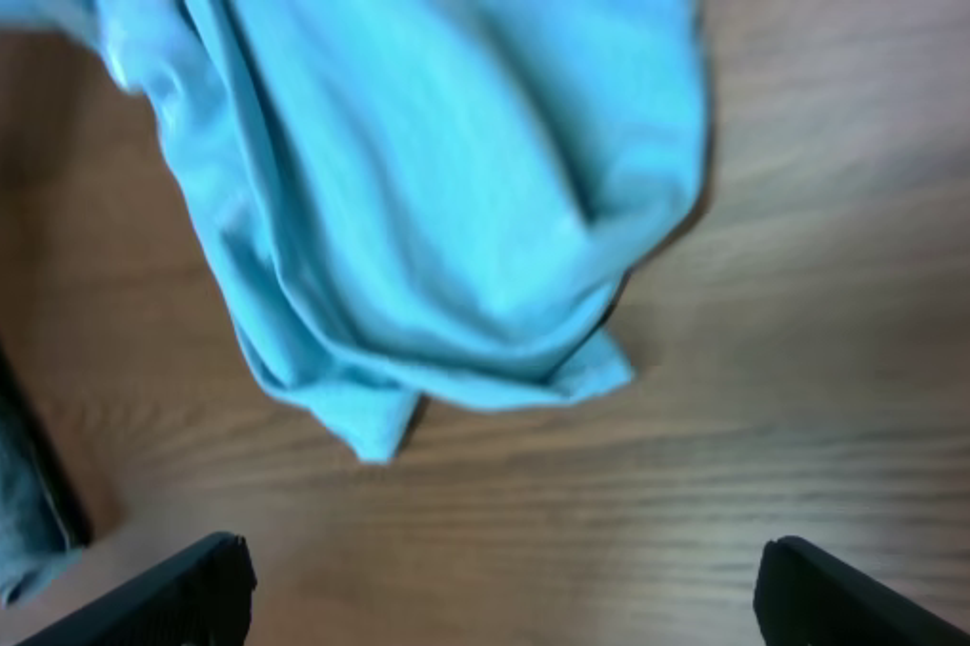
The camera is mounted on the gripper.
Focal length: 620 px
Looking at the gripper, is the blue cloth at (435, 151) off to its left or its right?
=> left
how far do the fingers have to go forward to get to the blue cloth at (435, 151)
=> approx. 17.8cm
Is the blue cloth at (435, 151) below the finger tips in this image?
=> no
